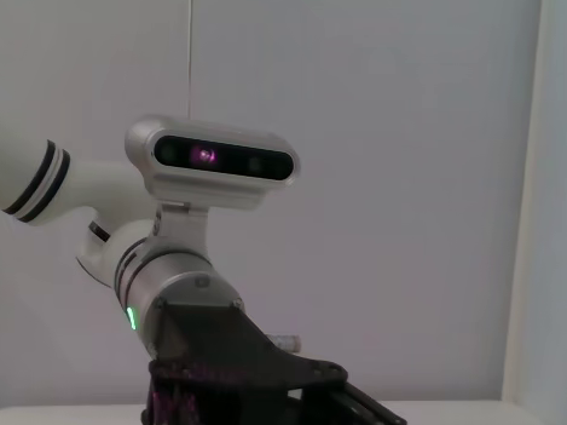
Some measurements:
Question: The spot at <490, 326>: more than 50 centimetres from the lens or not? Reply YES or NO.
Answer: YES

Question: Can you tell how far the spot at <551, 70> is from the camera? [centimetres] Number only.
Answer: 80.9

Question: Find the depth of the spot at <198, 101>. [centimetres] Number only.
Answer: 76.2

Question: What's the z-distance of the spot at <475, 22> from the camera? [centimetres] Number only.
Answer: 81.7

